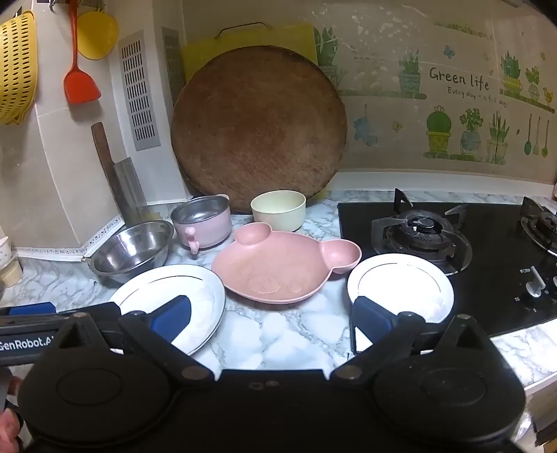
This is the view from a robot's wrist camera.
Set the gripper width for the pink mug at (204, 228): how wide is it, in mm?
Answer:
113 millimeters
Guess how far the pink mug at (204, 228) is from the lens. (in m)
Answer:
0.468 meters
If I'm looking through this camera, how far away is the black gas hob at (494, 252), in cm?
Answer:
36.8 centimeters
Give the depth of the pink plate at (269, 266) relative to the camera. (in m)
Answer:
0.433 meters
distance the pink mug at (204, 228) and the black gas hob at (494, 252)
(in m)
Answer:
0.567 meters
